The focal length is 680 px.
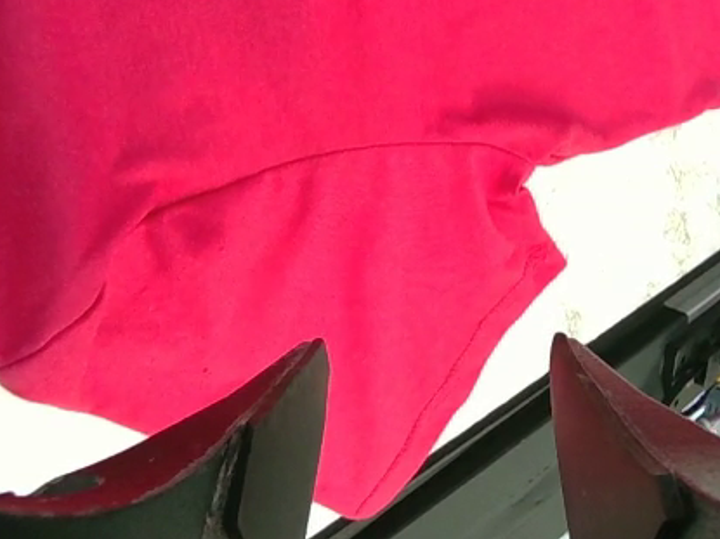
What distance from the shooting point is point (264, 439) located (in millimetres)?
100

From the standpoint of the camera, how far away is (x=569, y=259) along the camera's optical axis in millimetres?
340

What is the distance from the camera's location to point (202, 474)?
80 millimetres

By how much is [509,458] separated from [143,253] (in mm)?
249

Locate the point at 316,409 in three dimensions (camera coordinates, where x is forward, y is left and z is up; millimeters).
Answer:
(138, 8, -28)

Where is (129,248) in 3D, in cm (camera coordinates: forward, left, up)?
(19.8, 6.4, 0.6)

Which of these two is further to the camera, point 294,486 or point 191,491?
point 294,486

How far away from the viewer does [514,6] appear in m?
0.251

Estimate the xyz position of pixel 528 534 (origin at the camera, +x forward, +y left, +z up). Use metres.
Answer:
(0.416, -0.106, -0.167)

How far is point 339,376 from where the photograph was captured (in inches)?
10.63

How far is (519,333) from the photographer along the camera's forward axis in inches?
13.28

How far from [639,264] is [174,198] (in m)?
0.286

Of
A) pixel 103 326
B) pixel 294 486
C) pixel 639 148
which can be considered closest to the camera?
pixel 294 486

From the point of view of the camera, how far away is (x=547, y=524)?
1.399 ft

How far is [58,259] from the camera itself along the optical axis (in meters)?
0.180

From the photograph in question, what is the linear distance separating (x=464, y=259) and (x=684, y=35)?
0.169 meters

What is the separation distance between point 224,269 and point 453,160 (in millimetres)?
96

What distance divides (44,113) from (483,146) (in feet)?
0.500

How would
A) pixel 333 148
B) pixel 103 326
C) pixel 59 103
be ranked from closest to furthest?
pixel 59 103
pixel 103 326
pixel 333 148

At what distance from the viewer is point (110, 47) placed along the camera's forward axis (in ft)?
0.583

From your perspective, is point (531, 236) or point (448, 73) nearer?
point (448, 73)

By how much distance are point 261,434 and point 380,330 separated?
0.176 metres

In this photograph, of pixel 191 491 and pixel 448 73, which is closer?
pixel 191 491
